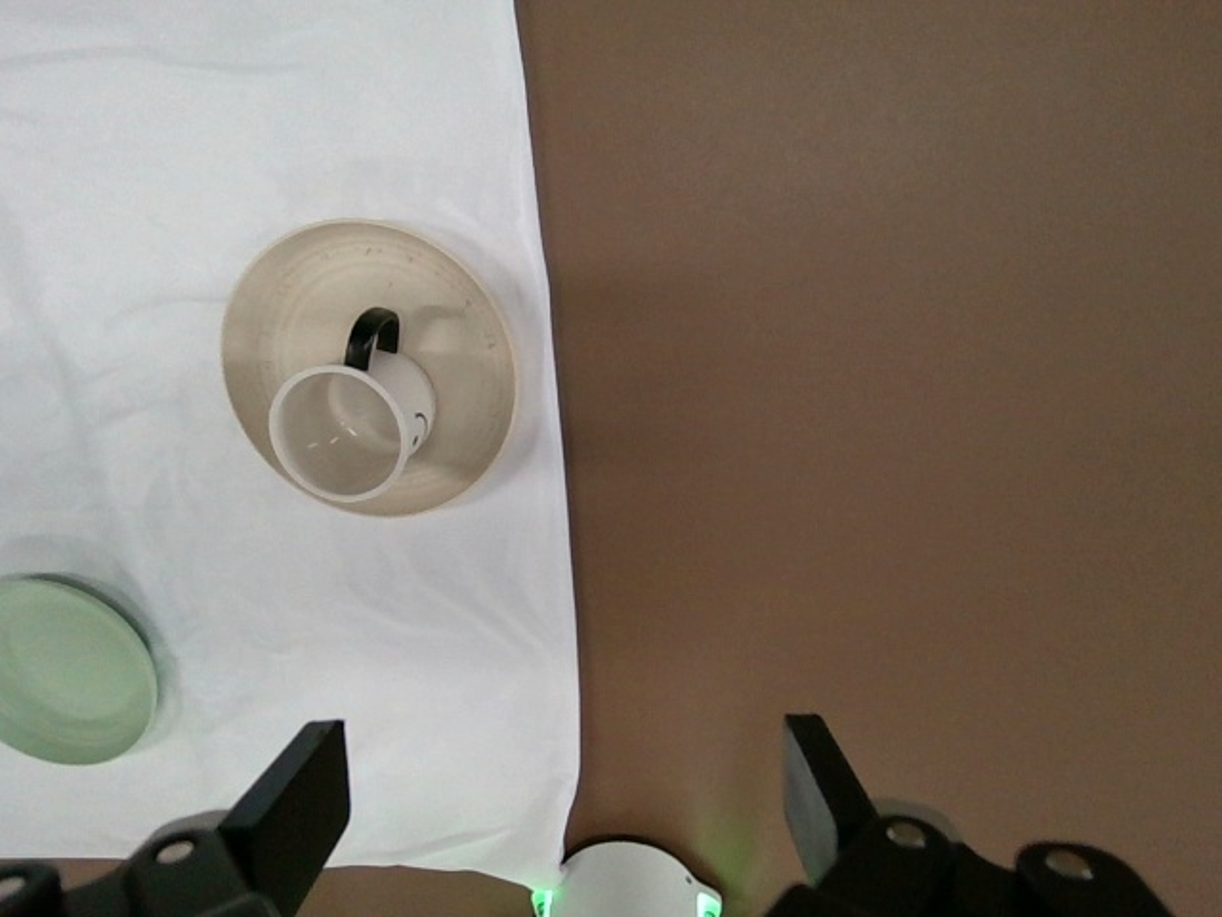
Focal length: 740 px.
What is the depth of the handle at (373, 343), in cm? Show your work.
Real size ≈ 4.5 cm
Endpoints: (367, 369), (382, 308)
Size in pixels = √((382 − 367)² + (369 − 308)²) = 63 px
Depth = focal length × real size ÷ size in pixels = 740 × 4.5 ÷ 63 = 52.9 cm
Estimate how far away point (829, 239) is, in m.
0.521
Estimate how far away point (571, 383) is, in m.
0.571
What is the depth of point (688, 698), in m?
0.657
